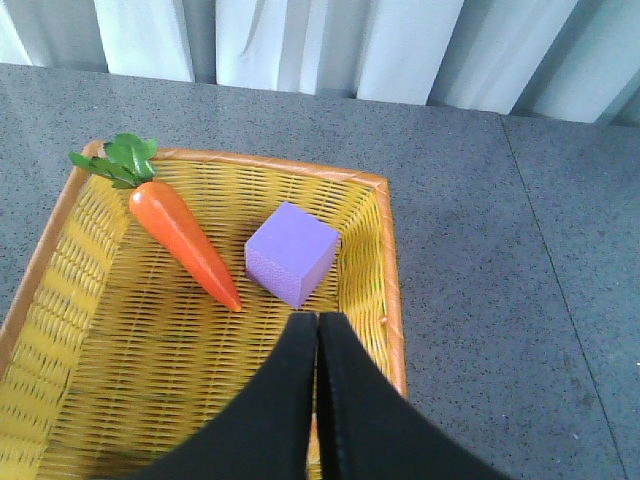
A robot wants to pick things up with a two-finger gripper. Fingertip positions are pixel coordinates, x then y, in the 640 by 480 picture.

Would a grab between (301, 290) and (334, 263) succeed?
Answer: No

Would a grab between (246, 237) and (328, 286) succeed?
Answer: Yes

